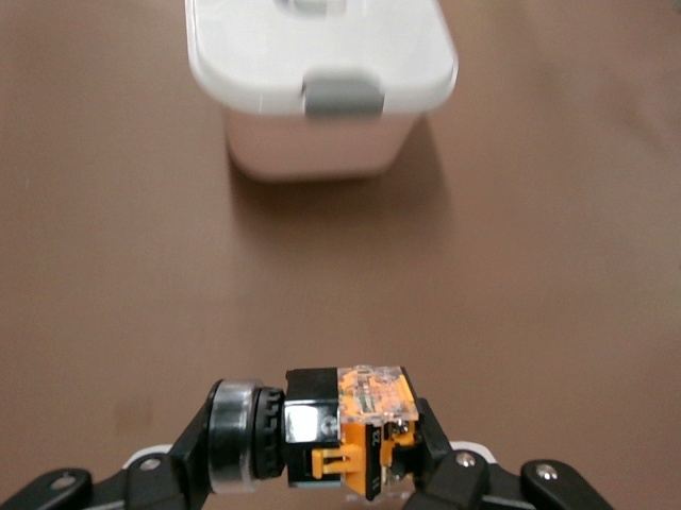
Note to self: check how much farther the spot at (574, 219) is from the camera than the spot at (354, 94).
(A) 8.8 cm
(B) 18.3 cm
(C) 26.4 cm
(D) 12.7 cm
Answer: B
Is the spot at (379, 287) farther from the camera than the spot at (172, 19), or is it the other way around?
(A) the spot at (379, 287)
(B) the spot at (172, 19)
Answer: B
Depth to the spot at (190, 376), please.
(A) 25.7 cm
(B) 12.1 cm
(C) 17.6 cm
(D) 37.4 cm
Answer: D
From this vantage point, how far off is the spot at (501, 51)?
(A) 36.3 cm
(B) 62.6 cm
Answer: B
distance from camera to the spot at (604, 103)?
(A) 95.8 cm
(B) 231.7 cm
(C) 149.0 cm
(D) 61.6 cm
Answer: D
